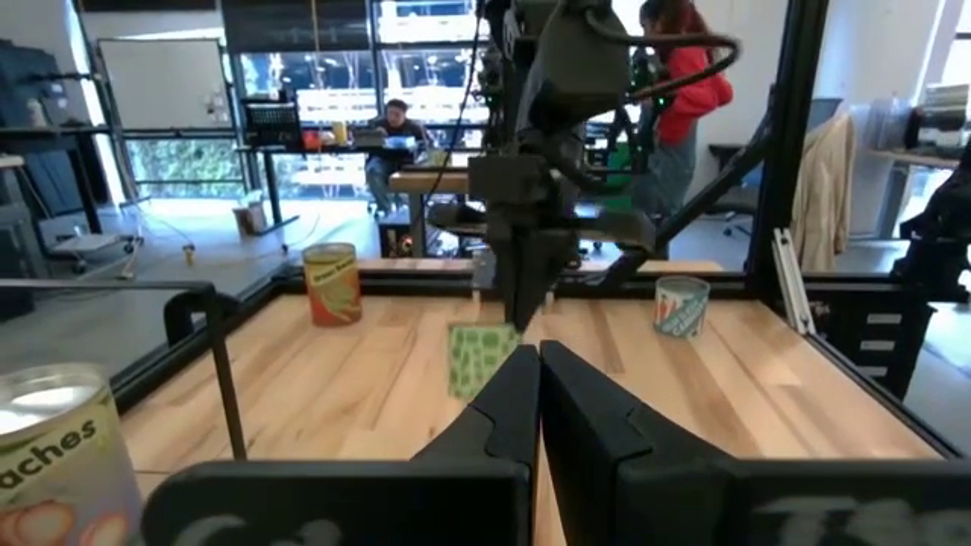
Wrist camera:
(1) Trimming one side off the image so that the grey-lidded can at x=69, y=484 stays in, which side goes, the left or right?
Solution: right
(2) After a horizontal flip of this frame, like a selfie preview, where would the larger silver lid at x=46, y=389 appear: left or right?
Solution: right
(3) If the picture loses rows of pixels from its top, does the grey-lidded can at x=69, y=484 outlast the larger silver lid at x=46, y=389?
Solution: yes
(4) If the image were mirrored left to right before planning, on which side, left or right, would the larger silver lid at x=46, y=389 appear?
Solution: right
